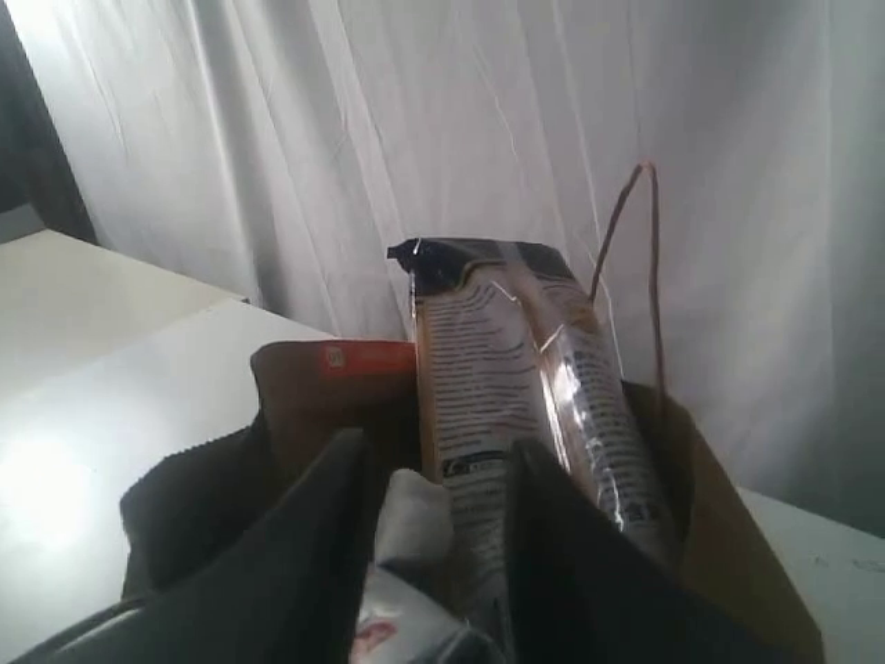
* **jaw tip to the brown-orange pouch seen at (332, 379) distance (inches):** 6
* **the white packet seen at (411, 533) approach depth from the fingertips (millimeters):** 54
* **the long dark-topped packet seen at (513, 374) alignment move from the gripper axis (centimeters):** right by 3, down by 4
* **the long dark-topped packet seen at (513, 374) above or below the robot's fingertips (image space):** above
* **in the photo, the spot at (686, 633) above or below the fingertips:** below
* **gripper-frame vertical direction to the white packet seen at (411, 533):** down
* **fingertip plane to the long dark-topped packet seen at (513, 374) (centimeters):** 14
